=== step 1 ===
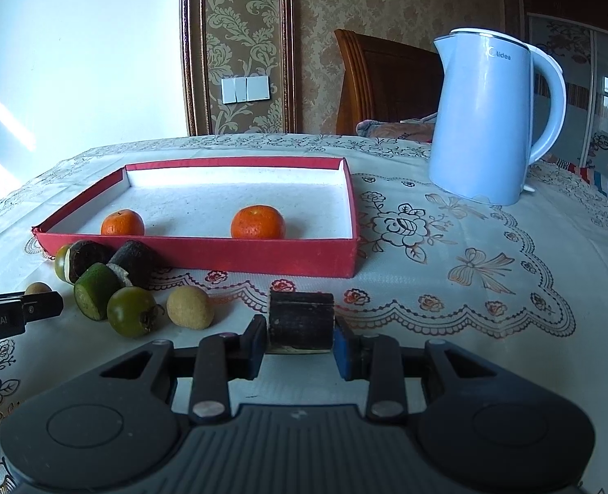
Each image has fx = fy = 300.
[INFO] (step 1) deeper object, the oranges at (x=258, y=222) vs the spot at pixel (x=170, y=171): The spot at pixel (x=170, y=171)
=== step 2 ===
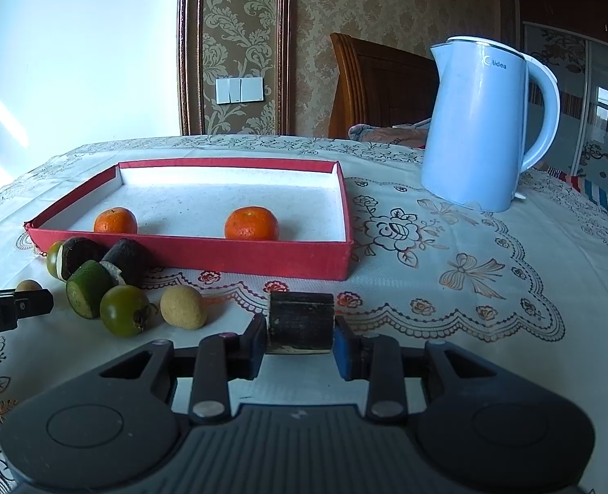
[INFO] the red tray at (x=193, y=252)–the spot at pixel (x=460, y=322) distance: 19.9 cm
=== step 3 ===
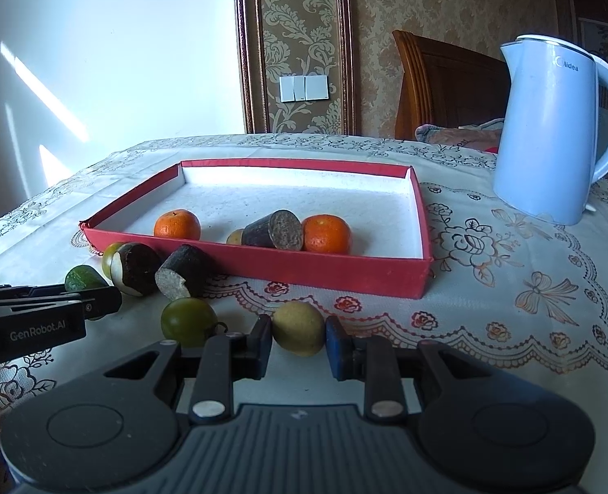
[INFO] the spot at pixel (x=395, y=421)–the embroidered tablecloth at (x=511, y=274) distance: 22.3 cm
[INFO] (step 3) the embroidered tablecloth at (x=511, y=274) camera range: 21.3 cm
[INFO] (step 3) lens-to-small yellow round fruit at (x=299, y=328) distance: 13.2 cm
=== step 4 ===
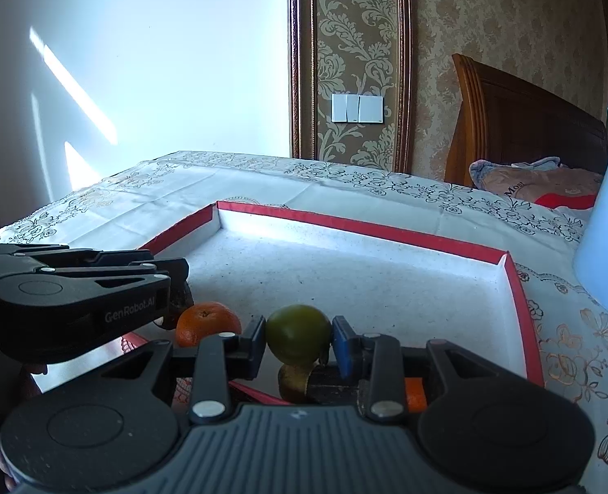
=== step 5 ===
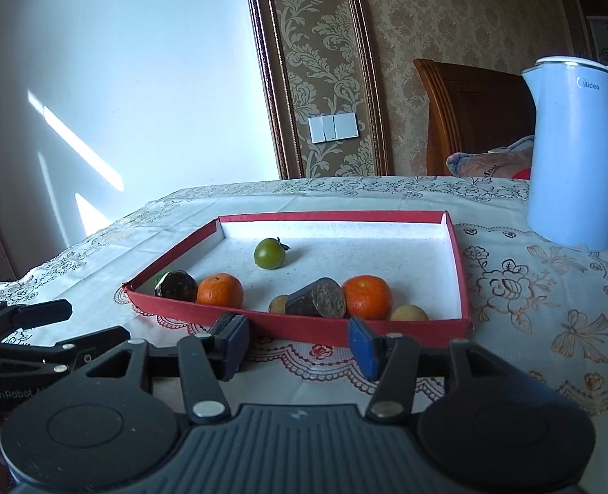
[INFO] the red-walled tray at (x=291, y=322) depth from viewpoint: 21.5 cm
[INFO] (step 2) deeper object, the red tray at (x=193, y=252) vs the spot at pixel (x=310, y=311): The red tray at (x=193, y=252)
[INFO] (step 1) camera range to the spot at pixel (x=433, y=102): 140.3 cm
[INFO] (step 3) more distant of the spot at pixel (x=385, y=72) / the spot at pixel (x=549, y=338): The spot at pixel (x=385, y=72)
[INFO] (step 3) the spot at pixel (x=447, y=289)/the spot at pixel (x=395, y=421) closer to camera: The spot at pixel (x=395, y=421)
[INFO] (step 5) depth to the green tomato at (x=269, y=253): 32.9 cm
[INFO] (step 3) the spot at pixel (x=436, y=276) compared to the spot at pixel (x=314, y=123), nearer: The spot at pixel (x=436, y=276)
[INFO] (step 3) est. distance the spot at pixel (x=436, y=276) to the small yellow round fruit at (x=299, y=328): 13.8 cm
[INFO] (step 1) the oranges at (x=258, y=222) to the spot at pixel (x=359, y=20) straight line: 135.9 cm
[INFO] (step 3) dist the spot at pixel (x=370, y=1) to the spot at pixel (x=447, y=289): 124.2 cm
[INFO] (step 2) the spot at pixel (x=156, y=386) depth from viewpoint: 6.3 cm
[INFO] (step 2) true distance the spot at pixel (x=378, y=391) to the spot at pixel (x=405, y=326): 13.4 cm
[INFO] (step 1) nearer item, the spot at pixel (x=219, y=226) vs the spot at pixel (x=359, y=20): The spot at pixel (x=219, y=226)
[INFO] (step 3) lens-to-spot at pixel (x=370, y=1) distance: 90.1 cm
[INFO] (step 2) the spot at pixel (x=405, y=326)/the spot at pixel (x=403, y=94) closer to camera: The spot at pixel (x=405, y=326)
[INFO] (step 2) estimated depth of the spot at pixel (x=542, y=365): 14.6 cm
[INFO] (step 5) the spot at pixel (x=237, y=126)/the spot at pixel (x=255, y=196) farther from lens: The spot at pixel (x=237, y=126)
